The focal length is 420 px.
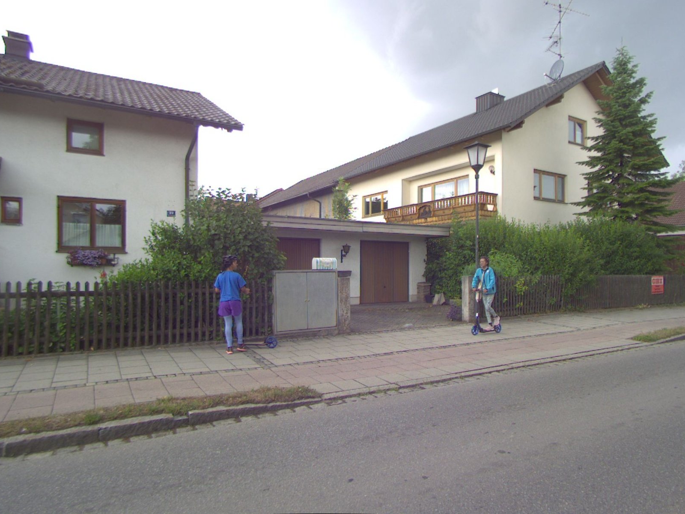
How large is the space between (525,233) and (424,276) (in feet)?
14.9

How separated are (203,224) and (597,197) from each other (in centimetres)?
1651

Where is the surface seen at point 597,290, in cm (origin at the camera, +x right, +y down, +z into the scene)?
(792, 99, 1342)

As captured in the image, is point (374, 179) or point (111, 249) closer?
point (111, 249)

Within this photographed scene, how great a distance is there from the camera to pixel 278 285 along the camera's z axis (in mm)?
7795

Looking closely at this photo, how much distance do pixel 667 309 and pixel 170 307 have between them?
1420 centimetres

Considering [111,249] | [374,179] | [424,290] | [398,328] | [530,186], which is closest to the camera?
[398,328]

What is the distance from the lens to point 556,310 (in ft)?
39.9

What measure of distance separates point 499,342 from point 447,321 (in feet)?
7.11

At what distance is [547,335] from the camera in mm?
8649

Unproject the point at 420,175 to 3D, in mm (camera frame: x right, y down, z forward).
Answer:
(4139, -4178, 22797)

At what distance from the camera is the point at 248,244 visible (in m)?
7.54

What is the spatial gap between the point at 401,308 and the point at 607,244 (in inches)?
320

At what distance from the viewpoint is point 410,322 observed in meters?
9.53

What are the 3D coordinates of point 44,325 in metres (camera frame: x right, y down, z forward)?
(-4.47, 0.98, 6.15)

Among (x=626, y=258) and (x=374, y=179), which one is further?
(x=374, y=179)

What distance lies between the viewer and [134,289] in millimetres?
6450

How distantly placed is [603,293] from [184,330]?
12776 millimetres

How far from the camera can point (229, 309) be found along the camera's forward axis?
6544mm

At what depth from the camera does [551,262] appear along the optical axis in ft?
41.4

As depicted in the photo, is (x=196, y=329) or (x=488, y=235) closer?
(x=196, y=329)

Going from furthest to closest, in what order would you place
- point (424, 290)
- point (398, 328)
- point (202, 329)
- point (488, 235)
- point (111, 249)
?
point (424, 290), point (488, 235), point (111, 249), point (398, 328), point (202, 329)

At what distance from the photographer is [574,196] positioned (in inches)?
824
